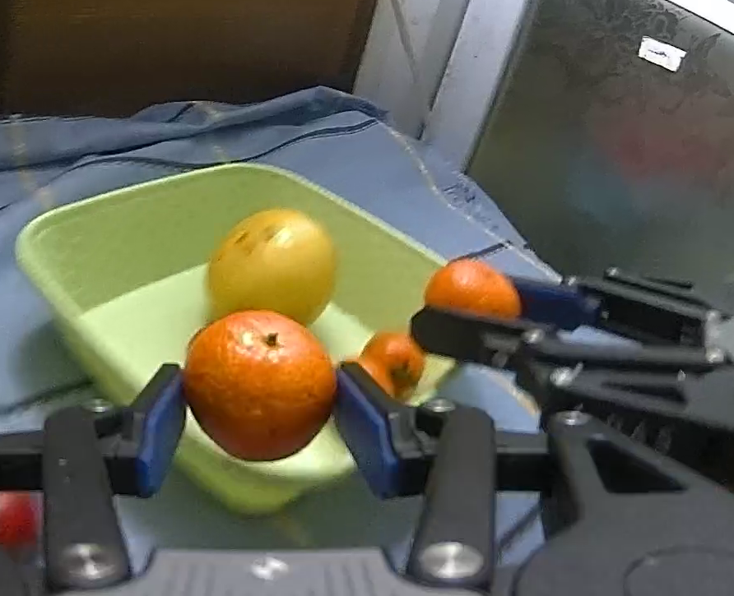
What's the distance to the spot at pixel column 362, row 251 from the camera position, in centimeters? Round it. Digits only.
33
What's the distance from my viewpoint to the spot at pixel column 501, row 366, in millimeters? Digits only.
198
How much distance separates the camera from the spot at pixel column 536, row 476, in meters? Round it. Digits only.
0.10
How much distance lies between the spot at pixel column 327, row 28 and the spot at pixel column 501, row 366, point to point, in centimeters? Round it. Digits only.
43
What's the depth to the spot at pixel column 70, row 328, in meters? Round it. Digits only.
0.23
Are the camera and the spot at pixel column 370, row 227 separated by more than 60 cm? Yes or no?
no
